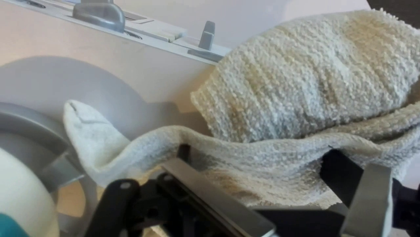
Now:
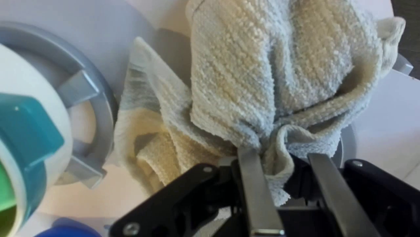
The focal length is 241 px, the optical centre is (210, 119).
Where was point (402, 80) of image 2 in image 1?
hidden
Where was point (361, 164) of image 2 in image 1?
moved
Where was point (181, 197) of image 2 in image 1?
on the gripper
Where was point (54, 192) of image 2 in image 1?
out of view
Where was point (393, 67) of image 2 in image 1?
hidden
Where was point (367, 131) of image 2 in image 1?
hidden
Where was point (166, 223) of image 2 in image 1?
on the gripper
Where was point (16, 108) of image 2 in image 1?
out of view
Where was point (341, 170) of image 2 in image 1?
on the gripper
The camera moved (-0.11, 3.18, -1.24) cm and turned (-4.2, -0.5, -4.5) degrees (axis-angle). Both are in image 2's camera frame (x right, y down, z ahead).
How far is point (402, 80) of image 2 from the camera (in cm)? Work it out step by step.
In image 1: hidden, so can't triangulate
Estimated depth ≈ 17.0 cm
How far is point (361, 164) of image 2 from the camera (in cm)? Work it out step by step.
In image 1: it moved, so can't triangulate
Estimated depth ≈ 12.0 cm
